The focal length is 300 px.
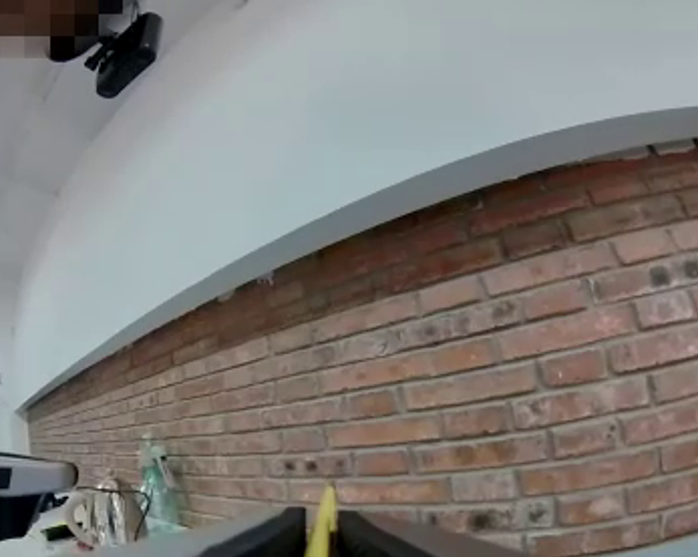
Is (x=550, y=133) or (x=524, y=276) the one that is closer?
(x=550, y=133)

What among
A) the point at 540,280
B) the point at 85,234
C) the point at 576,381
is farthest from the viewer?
the point at 85,234

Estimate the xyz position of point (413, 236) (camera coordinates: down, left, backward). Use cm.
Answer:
(-8.5, -12.6, -61.9)

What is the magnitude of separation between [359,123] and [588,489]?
74.3cm

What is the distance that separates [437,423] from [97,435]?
150.9 cm

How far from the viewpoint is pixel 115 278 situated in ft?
3.025

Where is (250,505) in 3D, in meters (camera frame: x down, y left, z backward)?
(0.545, 0.239, -0.579)

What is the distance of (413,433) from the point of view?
1.619ft

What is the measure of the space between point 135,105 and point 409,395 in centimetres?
188.4

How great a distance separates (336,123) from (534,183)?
0.384 meters

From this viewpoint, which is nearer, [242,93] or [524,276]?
[524,276]

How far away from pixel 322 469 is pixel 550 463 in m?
0.429

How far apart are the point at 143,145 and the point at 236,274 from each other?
908 millimetres

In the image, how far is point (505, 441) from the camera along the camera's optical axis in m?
0.427

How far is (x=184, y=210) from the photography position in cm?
79.1

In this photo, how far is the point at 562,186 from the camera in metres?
0.523

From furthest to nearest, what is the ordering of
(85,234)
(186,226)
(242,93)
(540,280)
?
(85,234) → (242,93) → (186,226) → (540,280)

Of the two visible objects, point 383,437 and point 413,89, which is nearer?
point 383,437

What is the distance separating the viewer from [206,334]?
0.809m

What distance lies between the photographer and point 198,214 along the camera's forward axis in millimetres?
748

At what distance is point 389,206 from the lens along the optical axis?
0.560 meters

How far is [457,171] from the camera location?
0.499 m

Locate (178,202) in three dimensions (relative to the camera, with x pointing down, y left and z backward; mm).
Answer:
(-239, 476, -818)
